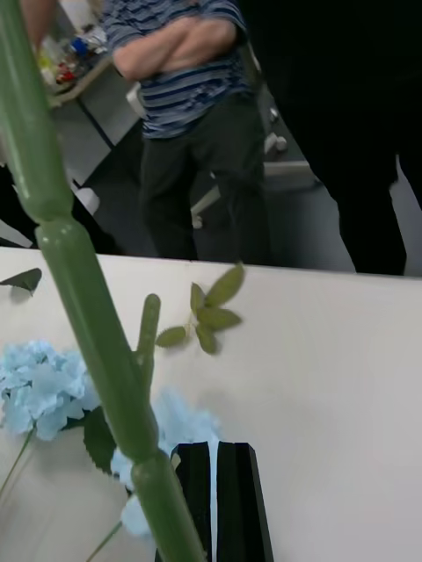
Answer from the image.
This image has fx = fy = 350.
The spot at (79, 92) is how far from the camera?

1.83 m.

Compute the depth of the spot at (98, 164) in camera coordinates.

2.93 m.

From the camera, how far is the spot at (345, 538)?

0.27 m.

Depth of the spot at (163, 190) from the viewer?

1.29 m.

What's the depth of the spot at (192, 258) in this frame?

1.42 m.

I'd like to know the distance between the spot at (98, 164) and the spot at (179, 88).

1.94 m.

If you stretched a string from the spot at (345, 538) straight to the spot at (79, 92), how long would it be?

2.13 m.

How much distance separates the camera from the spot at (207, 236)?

1.74 m.

